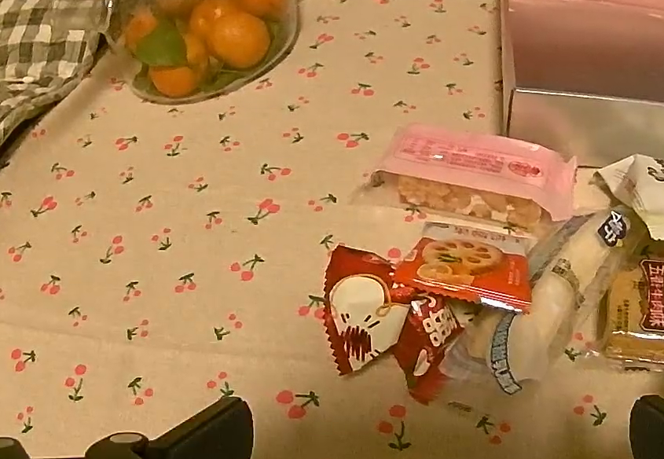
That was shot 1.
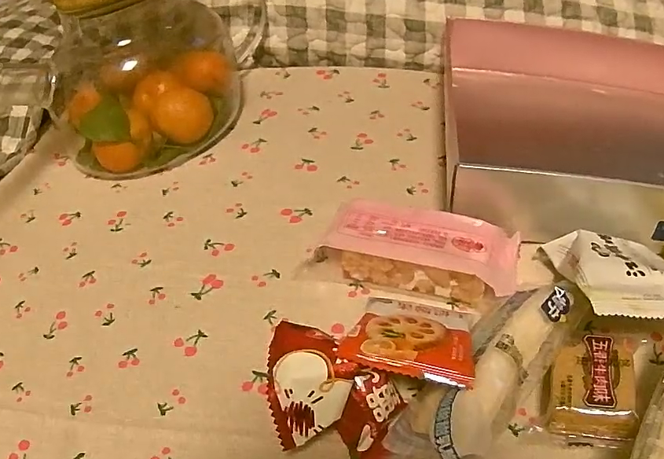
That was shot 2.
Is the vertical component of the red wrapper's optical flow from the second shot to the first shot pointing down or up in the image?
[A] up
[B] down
[A] up

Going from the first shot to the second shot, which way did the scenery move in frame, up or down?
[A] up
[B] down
[B] down

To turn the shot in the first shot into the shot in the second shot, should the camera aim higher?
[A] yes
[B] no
[A] yes

